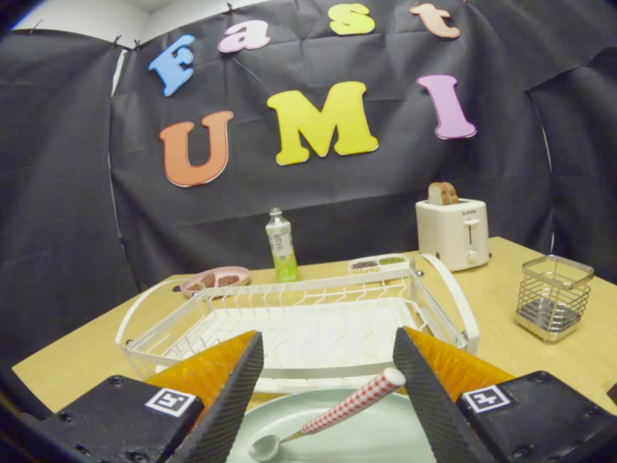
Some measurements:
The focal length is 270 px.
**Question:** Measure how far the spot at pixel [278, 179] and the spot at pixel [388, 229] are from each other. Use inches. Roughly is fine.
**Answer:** Looks like 17 in.

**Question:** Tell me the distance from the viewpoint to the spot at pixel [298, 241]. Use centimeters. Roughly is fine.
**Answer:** The spot at pixel [298, 241] sits about 92 cm away.

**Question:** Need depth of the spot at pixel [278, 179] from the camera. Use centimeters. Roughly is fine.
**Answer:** 90 cm or so.

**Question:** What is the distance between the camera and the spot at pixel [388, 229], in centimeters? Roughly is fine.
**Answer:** It's about 89 cm away.

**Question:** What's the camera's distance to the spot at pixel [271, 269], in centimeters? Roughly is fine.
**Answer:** Approximately 91 cm.

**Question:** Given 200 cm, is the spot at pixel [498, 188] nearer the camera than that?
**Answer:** Yes.

